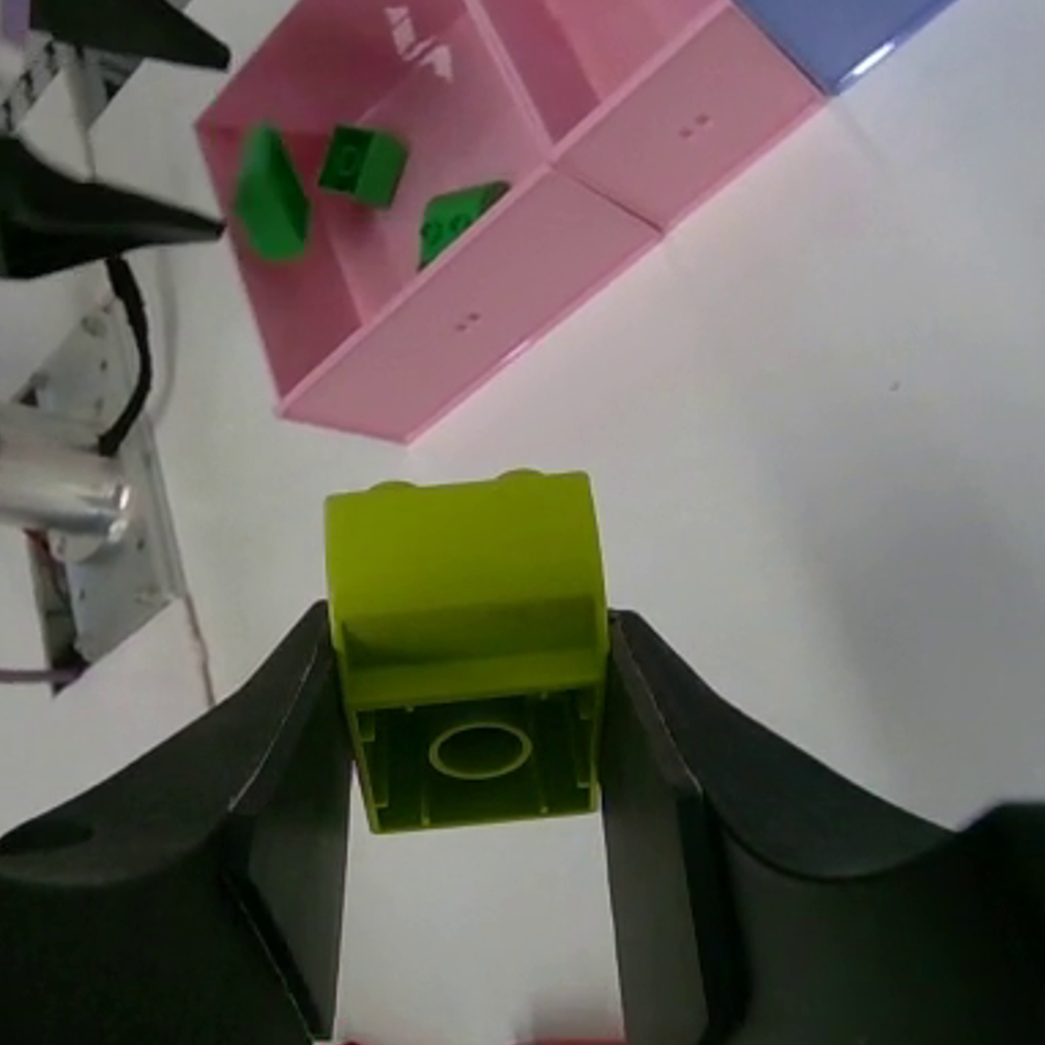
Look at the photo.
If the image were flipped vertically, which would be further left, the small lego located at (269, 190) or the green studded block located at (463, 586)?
the small lego
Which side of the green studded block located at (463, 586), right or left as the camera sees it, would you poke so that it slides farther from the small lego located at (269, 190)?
left
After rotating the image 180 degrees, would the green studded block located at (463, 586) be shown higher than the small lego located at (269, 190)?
yes
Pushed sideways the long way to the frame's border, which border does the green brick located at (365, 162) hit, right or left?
right
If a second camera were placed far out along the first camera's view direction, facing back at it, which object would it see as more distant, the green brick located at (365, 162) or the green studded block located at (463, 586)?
the green studded block
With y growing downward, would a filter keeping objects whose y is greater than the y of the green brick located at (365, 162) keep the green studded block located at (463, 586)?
yes
